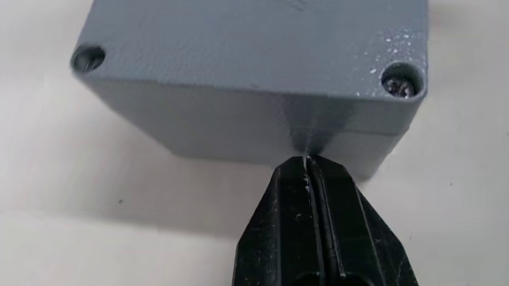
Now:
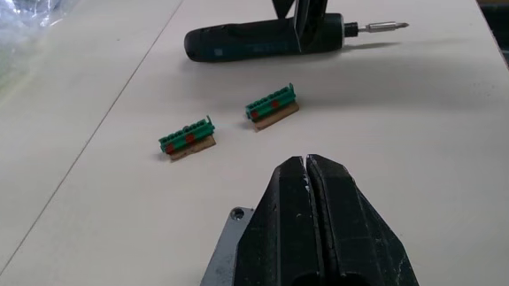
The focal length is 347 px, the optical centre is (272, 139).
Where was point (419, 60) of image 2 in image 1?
out of view
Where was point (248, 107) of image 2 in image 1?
out of view
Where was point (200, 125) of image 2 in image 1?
out of view
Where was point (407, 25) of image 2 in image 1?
out of view
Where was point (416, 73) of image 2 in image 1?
out of view
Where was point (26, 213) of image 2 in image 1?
out of view
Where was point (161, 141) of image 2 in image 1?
out of view
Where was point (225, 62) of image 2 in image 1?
out of view
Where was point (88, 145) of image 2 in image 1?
out of view
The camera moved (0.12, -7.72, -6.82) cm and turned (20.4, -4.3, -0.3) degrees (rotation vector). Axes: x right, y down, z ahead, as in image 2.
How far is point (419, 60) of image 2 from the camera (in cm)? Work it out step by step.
Same point in image 1: out of view, so can't triangulate
Depth by eye ≈ 33.7 cm
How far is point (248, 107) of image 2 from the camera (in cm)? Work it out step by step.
Same point in image 1: out of view, so can't triangulate
Depth by eye ≈ 30.1 cm
